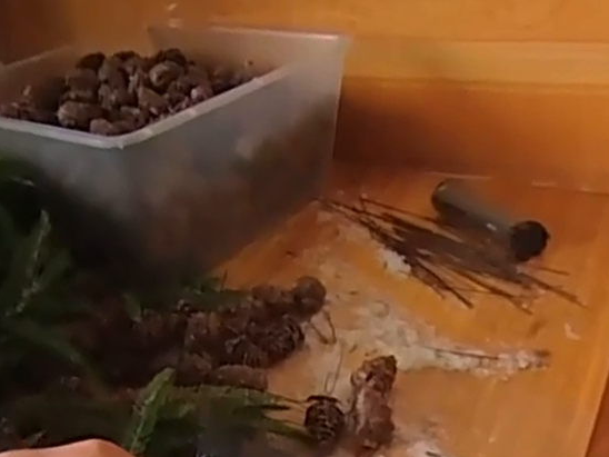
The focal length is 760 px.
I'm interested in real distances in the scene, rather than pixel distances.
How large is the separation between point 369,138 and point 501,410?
15.51 inches

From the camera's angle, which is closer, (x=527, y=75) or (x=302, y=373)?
(x=302, y=373)

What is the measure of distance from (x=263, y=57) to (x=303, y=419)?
483mm

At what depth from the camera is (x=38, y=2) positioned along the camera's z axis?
91.4 cm

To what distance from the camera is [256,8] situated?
34.46 inches

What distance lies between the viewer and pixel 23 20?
922 millimetres

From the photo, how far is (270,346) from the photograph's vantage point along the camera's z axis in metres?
0.510

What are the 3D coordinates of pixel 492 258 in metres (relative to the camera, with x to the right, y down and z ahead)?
(0.147, 0.024, 0.609)

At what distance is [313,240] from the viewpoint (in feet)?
2.209

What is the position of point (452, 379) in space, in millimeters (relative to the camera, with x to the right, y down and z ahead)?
(93, 95, 488)

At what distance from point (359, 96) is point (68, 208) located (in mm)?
340

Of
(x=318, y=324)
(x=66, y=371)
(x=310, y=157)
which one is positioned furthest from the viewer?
(x=310, y=157)

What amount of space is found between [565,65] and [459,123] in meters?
0.111

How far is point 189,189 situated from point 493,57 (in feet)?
1.030

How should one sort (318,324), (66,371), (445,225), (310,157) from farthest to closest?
1. (310,157)
2. (445,225)
3. (318,324)
4. (66,371)

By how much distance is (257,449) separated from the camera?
27.6 cm

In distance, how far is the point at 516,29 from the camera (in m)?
0.693

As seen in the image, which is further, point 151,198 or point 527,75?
point 527,75

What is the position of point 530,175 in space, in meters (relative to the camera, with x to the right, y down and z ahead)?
(0.211, -0.050, 0.729)

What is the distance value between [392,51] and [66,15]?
43.0 cm

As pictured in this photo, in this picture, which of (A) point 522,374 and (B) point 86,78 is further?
(B) point 86,78

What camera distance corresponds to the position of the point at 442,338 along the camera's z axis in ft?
1.710

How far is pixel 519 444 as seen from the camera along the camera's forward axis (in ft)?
1.419
